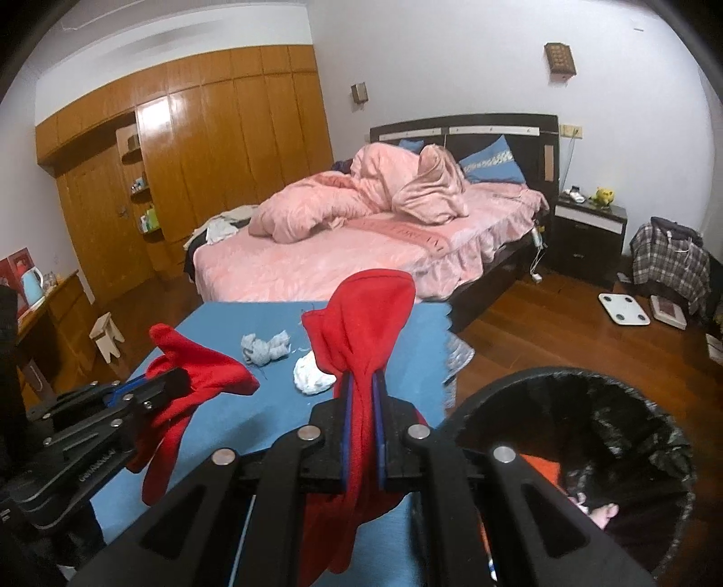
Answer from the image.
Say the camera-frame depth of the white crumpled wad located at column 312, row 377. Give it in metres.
0.334

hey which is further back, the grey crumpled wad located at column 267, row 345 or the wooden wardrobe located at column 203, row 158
wooden wardrobe

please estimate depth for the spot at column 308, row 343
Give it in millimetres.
441

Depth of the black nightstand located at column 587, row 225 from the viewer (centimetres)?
115.3

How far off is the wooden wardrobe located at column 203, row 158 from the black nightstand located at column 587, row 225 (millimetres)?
3460

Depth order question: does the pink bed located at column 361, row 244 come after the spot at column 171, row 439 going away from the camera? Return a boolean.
true

